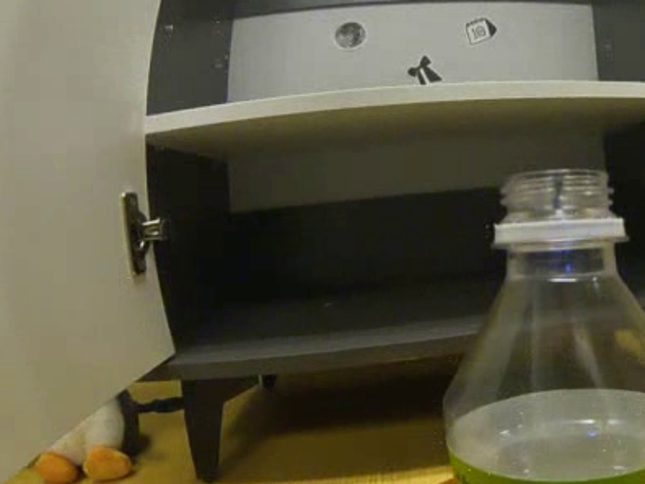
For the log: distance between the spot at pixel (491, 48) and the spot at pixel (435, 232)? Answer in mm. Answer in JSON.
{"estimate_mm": 274}
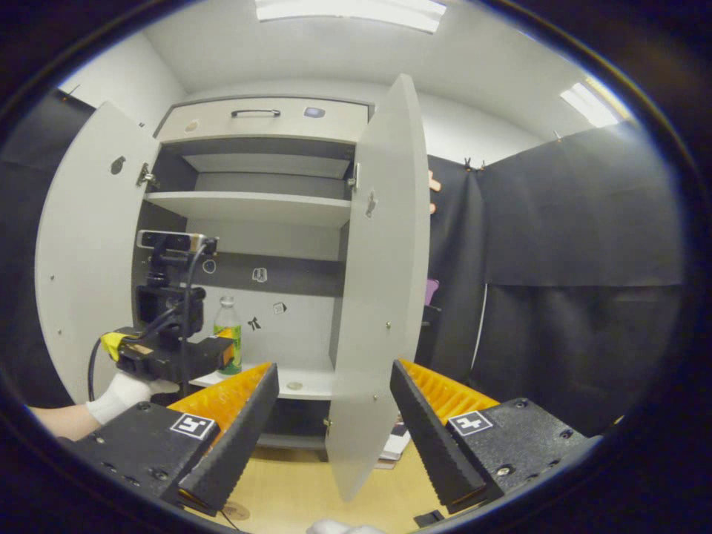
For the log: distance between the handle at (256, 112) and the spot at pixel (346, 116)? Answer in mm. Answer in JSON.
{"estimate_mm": 218}
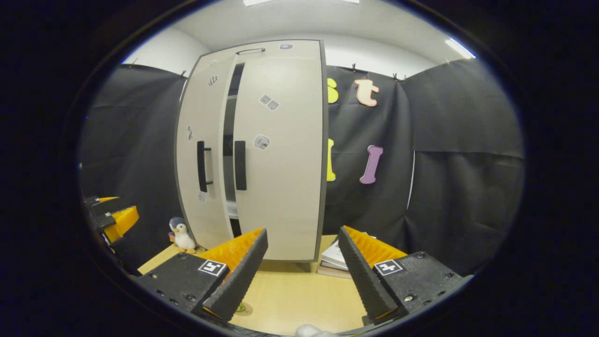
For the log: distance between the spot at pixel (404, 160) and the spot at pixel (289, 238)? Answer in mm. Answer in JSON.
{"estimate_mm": 942}
